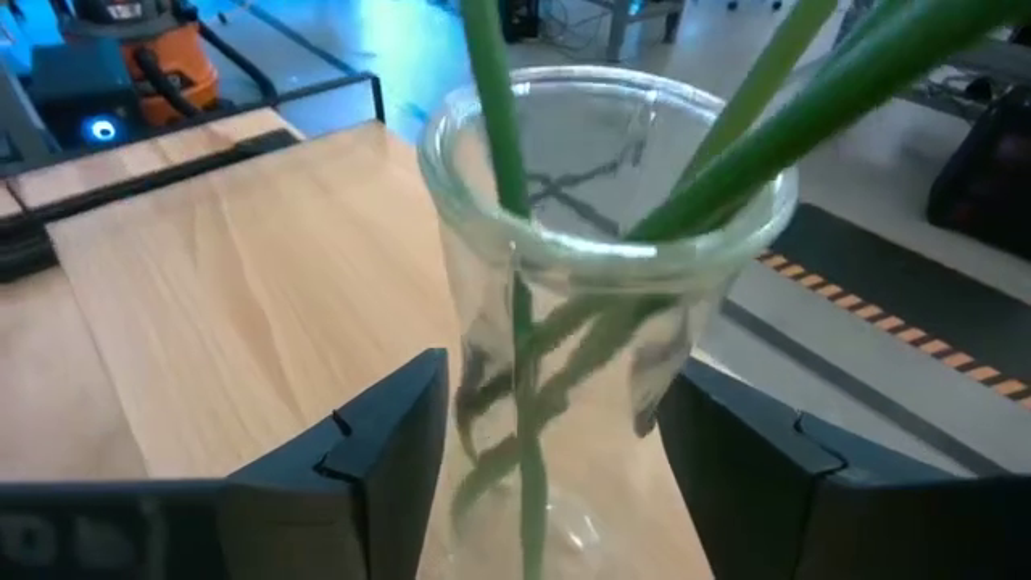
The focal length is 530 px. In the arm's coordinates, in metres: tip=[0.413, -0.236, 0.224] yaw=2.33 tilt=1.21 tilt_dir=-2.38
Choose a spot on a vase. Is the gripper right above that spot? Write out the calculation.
Vase: at (614, 532)
Where the gripper would land: (547, 547)
Error right in the image ≈ 0.022 m
Error up in the image ≈ 0.004 m
Image right, in the arm's axes = (cos(yaw), sin(yaw)) = (cos(2.33), sin(2.33)) = (-0.688, 0.725)
Image up, in the arm's axes = (-sin(yaw), cos(yaw)) = (-0.725, -0.688)
Move = error right * image right + error up * image up = 0.022 * (-0.688, 0.725) + 0.004 * (-0.725, -0.688) = (-0.018, 0.013) m
Target = tip + move = (0.413, -0.236) + (-0.018, 0.013) = (0.395, -0.223) m
Distance to move = sqrt((-0.018)^2 + 0.013^2) = 0.022 m
Lined up (within 0.02 m)? 0.022 >= 0.02, so no
